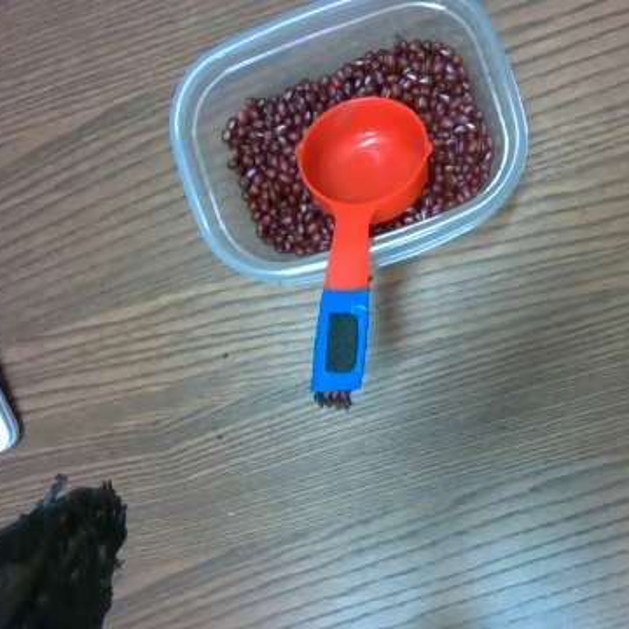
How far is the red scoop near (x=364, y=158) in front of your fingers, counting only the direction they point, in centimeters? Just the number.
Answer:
22.9
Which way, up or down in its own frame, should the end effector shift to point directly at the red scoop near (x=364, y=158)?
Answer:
up
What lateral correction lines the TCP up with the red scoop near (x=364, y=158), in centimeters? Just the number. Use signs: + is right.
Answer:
-2.1
